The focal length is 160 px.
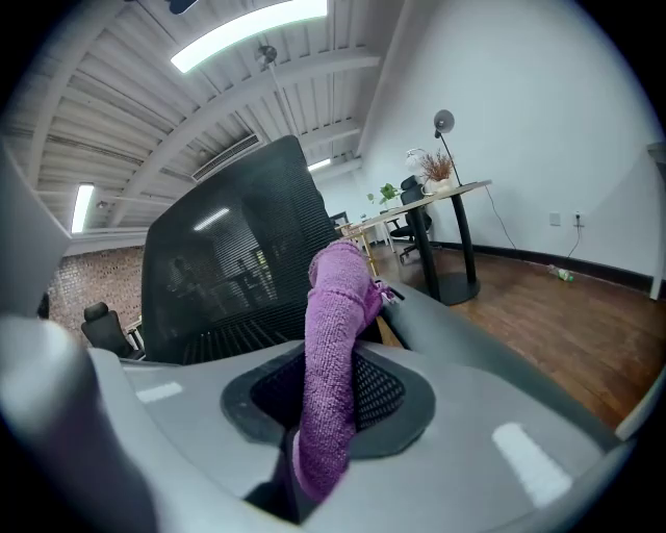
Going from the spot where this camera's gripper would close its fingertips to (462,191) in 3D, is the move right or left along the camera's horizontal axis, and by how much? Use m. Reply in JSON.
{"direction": "right", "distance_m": 0.662}

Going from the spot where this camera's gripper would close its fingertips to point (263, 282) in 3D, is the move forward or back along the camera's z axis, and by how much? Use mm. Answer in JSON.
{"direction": "forward", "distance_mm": 109}

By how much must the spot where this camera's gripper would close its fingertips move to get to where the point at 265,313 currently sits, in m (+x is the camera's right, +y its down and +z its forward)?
(-0.083, 0.021, 0.104)

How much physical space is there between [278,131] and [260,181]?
3251 mm

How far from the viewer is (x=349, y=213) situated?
4528 mm

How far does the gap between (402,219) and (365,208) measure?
79.26 inches

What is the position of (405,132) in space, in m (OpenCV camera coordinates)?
(1.105, -1.873, 1.759)

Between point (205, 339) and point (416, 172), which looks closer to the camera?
point (205, 339)

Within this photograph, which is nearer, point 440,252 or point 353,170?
point 440,252

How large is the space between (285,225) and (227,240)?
4.36 inches

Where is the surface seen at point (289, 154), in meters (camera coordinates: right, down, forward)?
(-0.072, -0.200, 0.255)

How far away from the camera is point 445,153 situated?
52.03 inches

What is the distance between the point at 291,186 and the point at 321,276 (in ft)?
0.636

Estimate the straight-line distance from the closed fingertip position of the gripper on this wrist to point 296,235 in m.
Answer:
0.147

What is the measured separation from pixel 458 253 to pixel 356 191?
11.562ft

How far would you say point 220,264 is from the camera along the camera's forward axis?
233 millimetres

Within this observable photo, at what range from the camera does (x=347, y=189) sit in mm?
4439

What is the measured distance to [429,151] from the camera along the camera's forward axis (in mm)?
1550

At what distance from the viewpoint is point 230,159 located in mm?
2116

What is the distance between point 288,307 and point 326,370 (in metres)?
0.143

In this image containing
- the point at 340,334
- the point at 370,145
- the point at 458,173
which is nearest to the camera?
the point at 340,334

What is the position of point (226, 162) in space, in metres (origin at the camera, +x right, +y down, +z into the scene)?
(-1.737, -1.689, 2.133)

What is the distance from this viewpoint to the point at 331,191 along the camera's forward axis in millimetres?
4444

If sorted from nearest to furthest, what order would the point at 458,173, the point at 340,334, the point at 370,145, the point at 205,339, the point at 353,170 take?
the point at 340,334
the point at 205,339
the point at 458,173
the point at 370,145
the point at 353,170

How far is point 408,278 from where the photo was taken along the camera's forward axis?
1657 mm

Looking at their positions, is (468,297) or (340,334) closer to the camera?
(340,334)

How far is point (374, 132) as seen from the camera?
2.511 m
